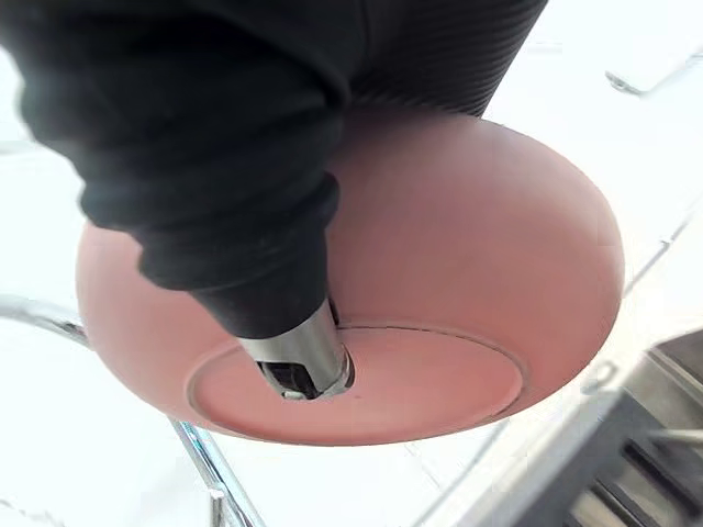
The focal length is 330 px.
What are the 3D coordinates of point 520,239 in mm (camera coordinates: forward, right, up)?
(92, 49, 10)

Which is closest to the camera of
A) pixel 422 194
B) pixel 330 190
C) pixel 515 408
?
pixel 330 190

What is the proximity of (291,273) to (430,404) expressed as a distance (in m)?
0.118

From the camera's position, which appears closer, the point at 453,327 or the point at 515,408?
the point at 453,327

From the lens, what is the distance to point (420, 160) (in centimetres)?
8.3

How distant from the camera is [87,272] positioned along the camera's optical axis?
103mm

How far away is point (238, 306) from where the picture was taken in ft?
0.212

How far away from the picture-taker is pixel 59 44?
0.107ft

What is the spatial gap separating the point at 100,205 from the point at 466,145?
0.257ft

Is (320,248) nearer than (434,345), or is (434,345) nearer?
(320,248)

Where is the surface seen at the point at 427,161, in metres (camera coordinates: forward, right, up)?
(0.083, 0.021, 0.029)

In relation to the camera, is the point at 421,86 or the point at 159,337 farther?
the point at 159,337

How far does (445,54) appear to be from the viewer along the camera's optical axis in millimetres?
61

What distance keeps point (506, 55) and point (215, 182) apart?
0.065 metres

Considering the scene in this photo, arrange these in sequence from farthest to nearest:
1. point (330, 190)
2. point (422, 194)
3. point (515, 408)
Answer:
point (515, 408) → point (422, 194) → point (330, 190)

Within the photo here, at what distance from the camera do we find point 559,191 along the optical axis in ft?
0.299

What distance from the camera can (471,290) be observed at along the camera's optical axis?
0.317ft

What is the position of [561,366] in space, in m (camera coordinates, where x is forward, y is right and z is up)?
(0.127, 0.083, -0.034)

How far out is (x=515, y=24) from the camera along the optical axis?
0.061 meters

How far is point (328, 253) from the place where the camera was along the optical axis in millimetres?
89

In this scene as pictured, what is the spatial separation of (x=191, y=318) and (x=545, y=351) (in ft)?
0.394

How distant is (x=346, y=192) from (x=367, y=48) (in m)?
0.034
